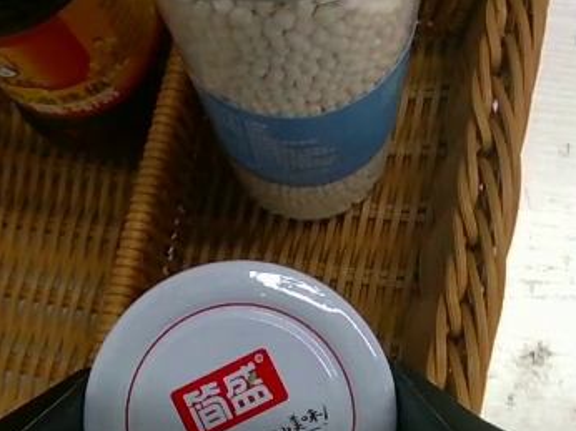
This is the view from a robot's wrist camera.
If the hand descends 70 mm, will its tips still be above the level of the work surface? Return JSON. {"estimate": true}
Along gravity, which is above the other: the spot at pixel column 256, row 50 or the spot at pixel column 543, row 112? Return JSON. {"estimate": "spot at pixel column 256, row 50"}
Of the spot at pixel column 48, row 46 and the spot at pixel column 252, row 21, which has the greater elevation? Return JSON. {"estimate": "spot at pixel column 252, row 21"}
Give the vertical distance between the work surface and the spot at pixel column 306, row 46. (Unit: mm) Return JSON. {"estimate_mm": 128}
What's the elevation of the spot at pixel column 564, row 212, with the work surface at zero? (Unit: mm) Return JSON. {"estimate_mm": 0}
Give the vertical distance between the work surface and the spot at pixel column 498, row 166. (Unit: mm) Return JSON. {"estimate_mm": 61}
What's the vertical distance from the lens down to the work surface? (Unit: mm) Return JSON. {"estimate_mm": 243}
